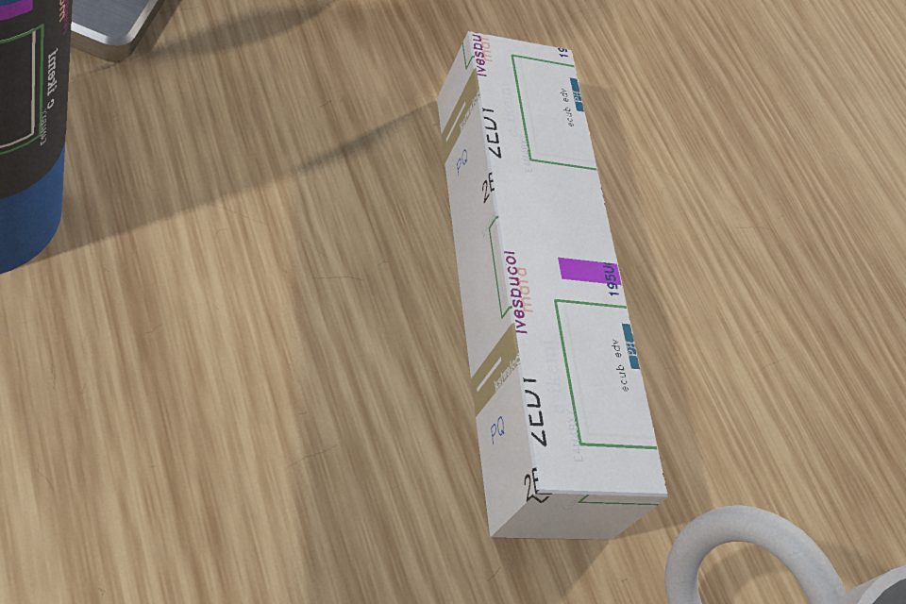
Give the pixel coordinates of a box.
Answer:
(543, 300)

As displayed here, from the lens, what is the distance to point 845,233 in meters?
0.483

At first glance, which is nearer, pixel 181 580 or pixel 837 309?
pixel 181 580

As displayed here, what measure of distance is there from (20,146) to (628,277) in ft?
0.772

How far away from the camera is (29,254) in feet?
1.106

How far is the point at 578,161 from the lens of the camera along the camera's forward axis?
1.278 feet

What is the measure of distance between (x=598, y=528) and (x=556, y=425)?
0.044 metres

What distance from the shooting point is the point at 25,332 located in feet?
1.072

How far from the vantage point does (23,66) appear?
10.45 inches

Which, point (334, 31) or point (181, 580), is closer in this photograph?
point (181, 580)

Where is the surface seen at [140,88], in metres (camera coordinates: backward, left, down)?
(-0.392, 0.117, -0.080)

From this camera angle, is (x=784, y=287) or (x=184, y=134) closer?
(x=184, y=134)

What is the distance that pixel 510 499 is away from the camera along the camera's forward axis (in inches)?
12.94

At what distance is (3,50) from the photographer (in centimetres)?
25.6

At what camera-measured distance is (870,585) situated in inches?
10.19

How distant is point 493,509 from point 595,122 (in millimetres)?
200

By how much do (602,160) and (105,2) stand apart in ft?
0.694

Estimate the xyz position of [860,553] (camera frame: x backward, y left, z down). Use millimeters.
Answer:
(-389, -151, 94)
